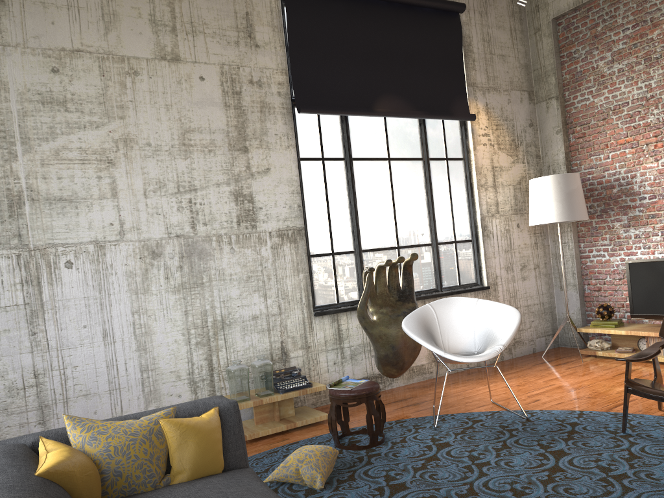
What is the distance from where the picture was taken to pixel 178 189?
5.34 meters

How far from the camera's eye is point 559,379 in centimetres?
606

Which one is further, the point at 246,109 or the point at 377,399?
the point at 246,109

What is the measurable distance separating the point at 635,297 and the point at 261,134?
4.61m

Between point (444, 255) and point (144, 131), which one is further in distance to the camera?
point (444, 255)

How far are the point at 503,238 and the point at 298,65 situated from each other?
11.2 ft

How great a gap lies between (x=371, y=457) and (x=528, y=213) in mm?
4651

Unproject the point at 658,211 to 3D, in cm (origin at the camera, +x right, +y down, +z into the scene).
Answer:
(379, -65, 666)

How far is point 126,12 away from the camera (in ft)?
17.0

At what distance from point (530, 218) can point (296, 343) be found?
3388mm

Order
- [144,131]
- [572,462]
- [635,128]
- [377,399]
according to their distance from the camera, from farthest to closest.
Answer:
[635,128], [144,131], [377,399], [572,462]

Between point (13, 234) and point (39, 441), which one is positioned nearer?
point (39, 441)

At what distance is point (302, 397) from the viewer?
19.3 feet

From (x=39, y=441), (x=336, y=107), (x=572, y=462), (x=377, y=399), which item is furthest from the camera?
(x=336, y=107)

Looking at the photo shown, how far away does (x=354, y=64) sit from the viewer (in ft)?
20.9

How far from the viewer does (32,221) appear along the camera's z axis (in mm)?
4717

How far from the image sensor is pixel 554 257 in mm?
7840

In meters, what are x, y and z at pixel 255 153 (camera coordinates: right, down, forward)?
(-0.77, -1.14, 5.74)

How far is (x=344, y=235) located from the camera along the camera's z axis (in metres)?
6.35

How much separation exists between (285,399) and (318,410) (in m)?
0.51

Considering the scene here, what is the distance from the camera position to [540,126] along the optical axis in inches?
308

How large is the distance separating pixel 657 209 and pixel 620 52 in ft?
6.36

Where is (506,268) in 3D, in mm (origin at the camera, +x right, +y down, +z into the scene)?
(2265, 16, 7448)
